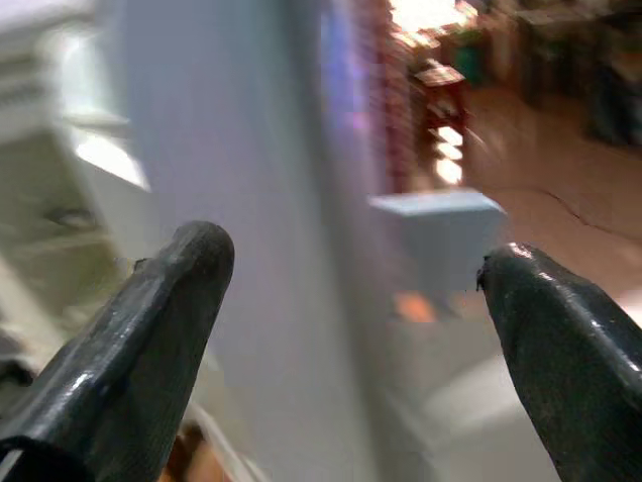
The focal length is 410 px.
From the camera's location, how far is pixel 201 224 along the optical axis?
0.098m

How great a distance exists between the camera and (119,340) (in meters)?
0.060

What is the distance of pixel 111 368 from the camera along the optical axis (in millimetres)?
57

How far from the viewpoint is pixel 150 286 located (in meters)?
0.068

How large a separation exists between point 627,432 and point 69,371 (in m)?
0.079

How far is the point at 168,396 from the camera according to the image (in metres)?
0.071

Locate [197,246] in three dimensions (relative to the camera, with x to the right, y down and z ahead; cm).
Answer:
(-2.7, 0.1, 8.7)

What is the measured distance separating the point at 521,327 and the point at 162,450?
72 millimetres

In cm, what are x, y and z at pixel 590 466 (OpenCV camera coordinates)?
(4.2, 3.5, 6.4)

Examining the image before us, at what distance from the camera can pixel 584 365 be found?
0.066 metres

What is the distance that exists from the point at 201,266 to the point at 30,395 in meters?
0.036

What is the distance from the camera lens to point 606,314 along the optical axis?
66 mm

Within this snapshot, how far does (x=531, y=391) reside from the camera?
7.8cm

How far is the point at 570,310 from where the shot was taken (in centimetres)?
7.1

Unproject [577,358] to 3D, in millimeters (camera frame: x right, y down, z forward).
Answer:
(43, 20, 68)
